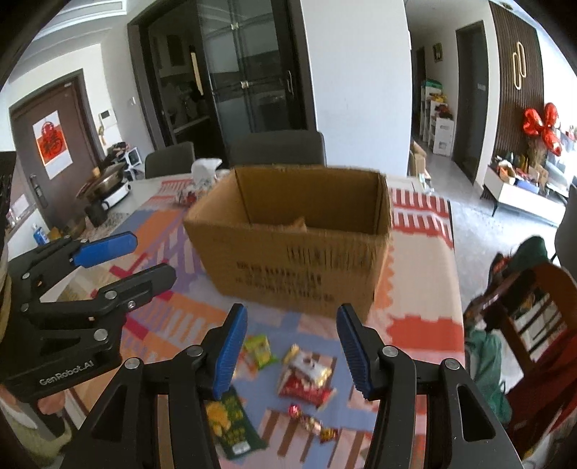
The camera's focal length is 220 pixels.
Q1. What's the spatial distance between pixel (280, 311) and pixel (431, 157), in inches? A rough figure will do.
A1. About 131in.

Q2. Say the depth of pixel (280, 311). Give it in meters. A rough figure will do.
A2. Roughly 0.31m.

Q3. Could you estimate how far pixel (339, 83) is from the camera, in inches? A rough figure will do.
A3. Around 39in.

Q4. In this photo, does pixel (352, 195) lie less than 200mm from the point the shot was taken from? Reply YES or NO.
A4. NO

